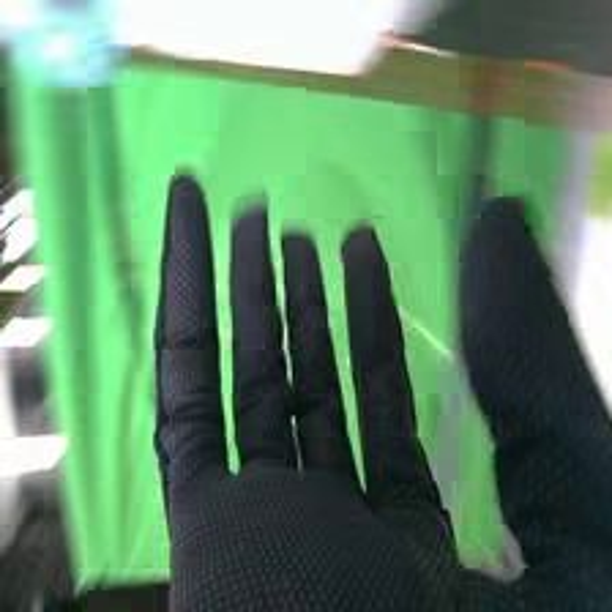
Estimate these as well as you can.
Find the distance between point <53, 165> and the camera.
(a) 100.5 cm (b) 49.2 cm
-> (a)
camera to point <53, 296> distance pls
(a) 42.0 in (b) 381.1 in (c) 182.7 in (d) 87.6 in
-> (a)
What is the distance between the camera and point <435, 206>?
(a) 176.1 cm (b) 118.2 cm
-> (b)
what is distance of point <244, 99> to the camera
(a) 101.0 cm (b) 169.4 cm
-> (a)
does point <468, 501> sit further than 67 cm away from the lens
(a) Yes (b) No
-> (a)
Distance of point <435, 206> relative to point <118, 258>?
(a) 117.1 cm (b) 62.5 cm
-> (a)
